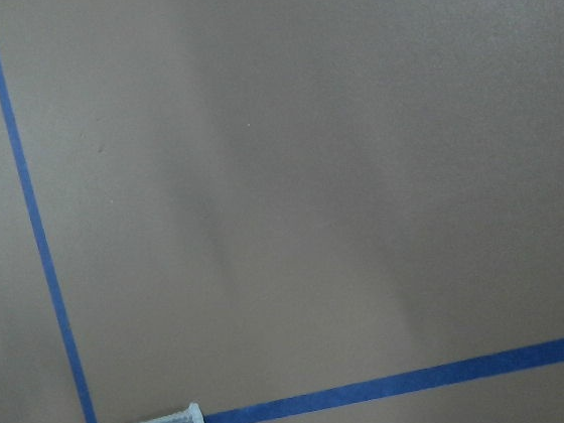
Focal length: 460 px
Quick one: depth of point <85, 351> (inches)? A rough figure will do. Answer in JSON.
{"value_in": 13}
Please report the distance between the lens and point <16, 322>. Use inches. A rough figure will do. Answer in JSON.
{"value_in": 14}
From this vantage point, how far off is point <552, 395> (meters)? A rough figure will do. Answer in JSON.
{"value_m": 0.21}
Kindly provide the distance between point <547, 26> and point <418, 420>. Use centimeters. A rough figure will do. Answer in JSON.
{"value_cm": 20}
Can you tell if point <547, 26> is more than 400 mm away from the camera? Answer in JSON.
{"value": false}
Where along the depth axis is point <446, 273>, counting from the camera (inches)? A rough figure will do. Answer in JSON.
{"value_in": 9}
